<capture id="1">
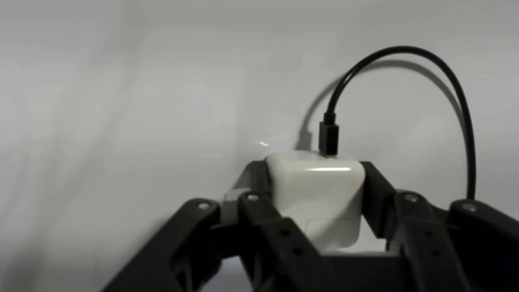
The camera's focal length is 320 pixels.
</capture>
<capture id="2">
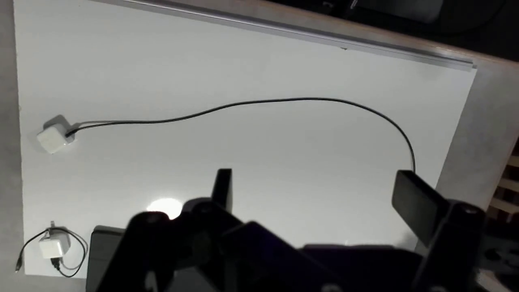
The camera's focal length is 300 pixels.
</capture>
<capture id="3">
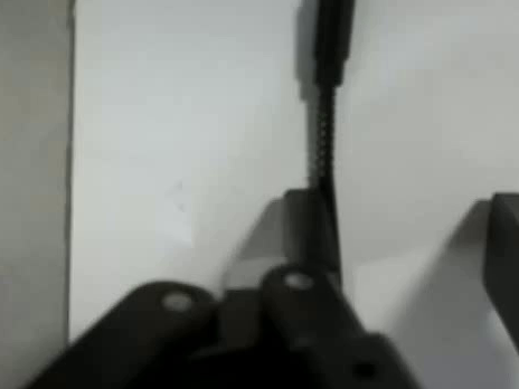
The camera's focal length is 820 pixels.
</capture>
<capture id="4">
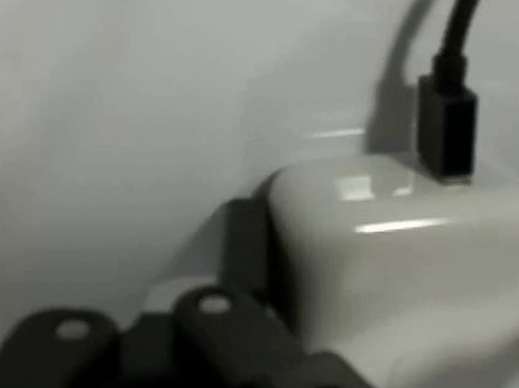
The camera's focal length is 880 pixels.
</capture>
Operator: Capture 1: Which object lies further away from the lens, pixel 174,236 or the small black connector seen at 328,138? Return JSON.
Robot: {"result": "small black connector seen at 328,138"}
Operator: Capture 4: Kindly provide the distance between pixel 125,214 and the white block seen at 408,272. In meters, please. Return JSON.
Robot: {"result_m": 0.055}
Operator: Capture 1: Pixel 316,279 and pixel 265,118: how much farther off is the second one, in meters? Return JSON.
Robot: {"result_m": 0.093}
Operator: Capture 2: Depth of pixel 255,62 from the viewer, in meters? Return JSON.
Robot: {"result_m": 0.581}
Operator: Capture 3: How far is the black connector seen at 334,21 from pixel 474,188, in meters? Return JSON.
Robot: {"result_m": 0.047}
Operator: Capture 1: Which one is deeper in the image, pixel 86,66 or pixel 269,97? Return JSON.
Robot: {"result": "pixel 269,97"}
